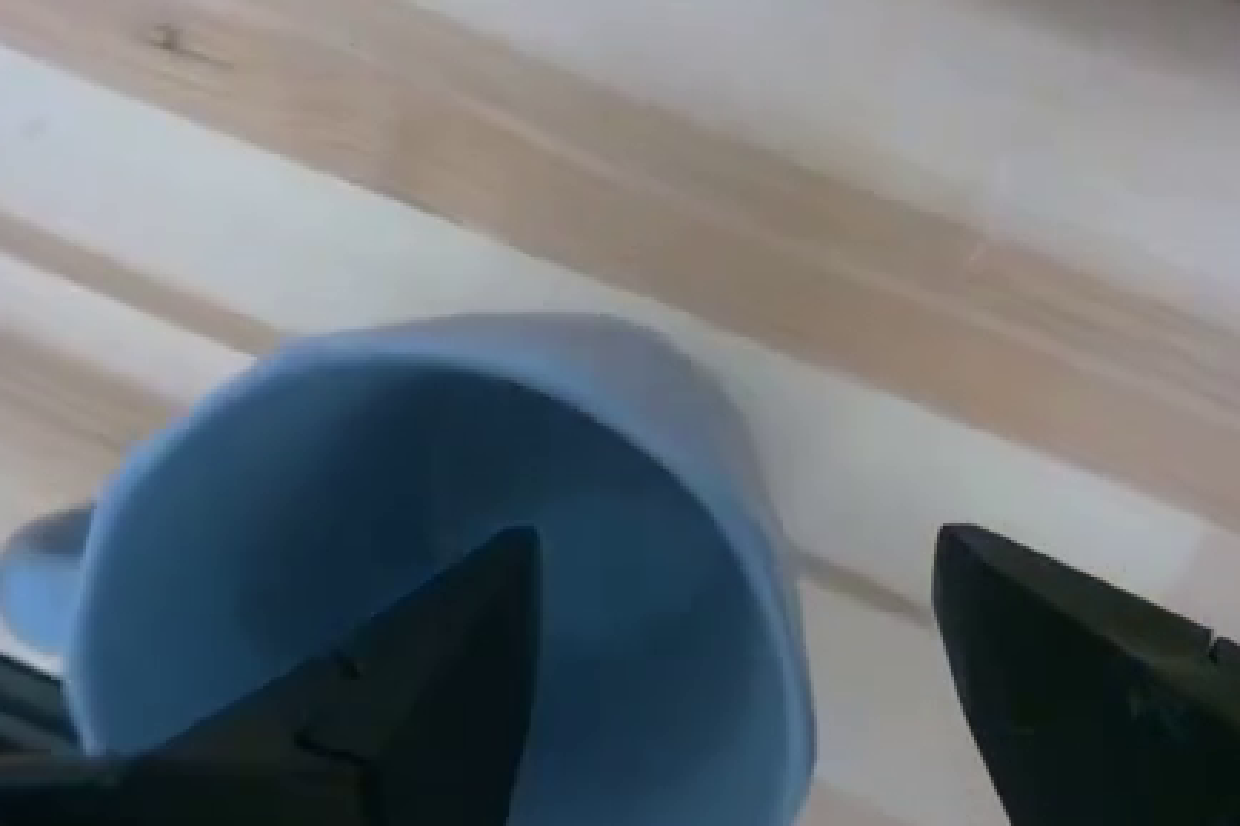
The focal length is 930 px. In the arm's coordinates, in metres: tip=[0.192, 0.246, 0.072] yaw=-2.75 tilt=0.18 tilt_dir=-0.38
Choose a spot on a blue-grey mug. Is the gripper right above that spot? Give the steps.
Blue-grey mug: pixel (412, 435)
Where the gripper would land: (753, 393)
Offset right in the picture: about -0.071 m
Offset up in the picture: about -0.009 m
Picture right, in the arm's axes = (cos(yaw), sin(yaw)) = (cos(-2.75), sin(-2.75)) = (-0.924, -0.382)
Picture up, in the arm's axes = (-sin(yaw), cos(yaw)) = (0.382, -0.924)
Move = offset right * picture right + offset up * picture up = -0.071 * (-0.924, -0.382) + (-0.009) * (0.382, -0.924) = (0.062, 0.035) m
New position = tip + move = (0.192, 0.246) + (0.062, 0.035) = (0.254, 0.281) m
Length of the move = sqrt(0.062^2 + 0.035^2) = 0.071 m
Lined up (within 0.02 m)? 0.071 >= 0.02, so no
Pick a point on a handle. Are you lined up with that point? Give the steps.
Handle: pixel (38, 561)
Where the gripper would land: (753, 393)
Offset right in the picture: about -0.097 m
Offset up in the picture: about -0.007 m
Picture right, in the arm's axes = (cos(yaw), sin(yaw)) = (cos(-2.75), sin(-2.75)) = (-0.924, -0.382)
Picture up, in the arm's axes = (-sin(yaw), cos(yaw)) = (0.382, -0.924)
Move = offset right * picture right + offset up * picture up = -0.097 * (-0.924, -0.382) + (-0.007) * (0.382, -0.924) = (0.087, 0.044) m
New position = tip + move = (0.192, 0.246) + (0.087, 0.044) = (0.279, 0.290) m
Length of the move = sqrt(0.087^2 + 0.044^2) = 0.097 m
Lined up (within 0.02 m)? 0.097 >= 0.02, so no
